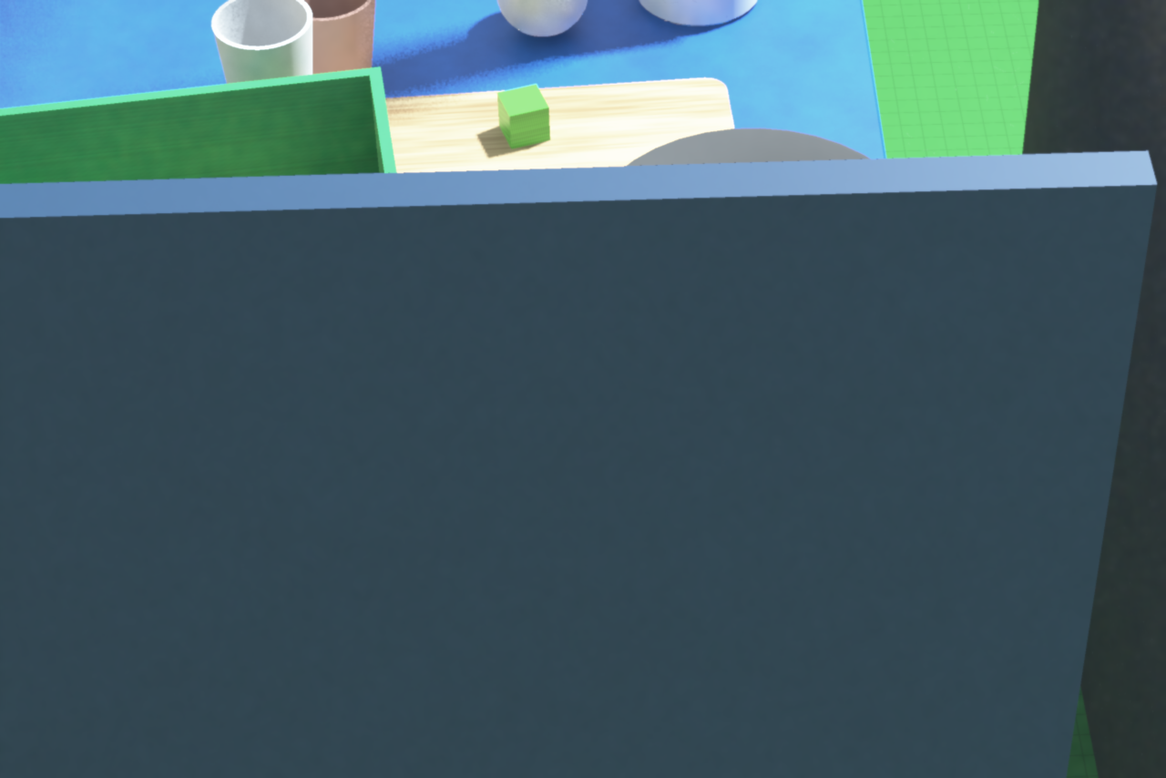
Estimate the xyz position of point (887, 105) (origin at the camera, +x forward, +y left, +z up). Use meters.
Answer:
(3.137, -0.354, 0.330)

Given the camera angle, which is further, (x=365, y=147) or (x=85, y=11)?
(x=85, y=11)

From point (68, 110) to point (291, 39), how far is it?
0.508 feet

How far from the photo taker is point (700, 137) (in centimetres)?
181.2

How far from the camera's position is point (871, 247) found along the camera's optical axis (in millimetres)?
1012

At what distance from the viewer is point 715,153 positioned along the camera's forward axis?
180.7cm

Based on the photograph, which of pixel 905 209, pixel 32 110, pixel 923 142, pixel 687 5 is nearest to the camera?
pixel 905 209

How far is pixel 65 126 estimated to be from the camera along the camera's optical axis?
5.571 ft

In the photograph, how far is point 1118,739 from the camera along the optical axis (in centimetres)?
231.2

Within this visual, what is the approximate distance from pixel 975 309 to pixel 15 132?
84.3 cm

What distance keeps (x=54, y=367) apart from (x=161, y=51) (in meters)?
0.922

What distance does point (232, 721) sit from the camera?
3.921ft

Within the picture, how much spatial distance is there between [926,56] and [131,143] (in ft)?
5.452

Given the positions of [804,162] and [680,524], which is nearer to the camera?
[804,162]

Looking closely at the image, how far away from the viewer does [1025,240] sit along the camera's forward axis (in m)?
1.011

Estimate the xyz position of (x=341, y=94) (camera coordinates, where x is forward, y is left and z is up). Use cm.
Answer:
(171.3, 15.3, 18.7)

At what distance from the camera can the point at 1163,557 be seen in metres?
2.101
